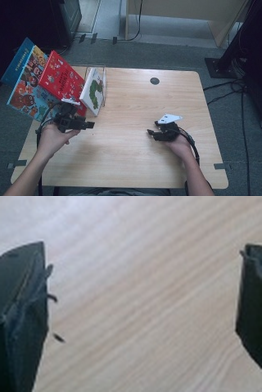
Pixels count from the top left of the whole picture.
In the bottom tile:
What distance is pixel (78,360) from the camera at, in cm? Answer in a sentence. The camera is separated from pixel (78,360) by 20cm.
distance camera pixel (115,332)
[cm] Answer in a sentence. From where the picture was taken, pixel (115,332) is about 21cm away.
Check whether pixel (16,310) lies at a greater depth than pixel (229,364). No
Pixel (78,360) to pixel (227,264), how far, in cm? Answer in a sentence. Measured in 3D, the distance from pixel (78,360) to pixel (227,264) is 10cm.
Find the real distance, not the image one, between pixel (16,310) and pixel (117,236). [cm] Answer in a sentence. Taking depth into account, pixel (16,310) and pixel (117,236) are 15cm apart.
How far is pixel (117,236) from where the picture was taken, in cm? Answer in a sentence. The image puts pixel (117,236) at a depth of 22cm.
What's the distance to pixel (227,264) from the camera position, in cm? Answer in a sentence. Measured from the camera, pixel (227,264) is 24cm away.
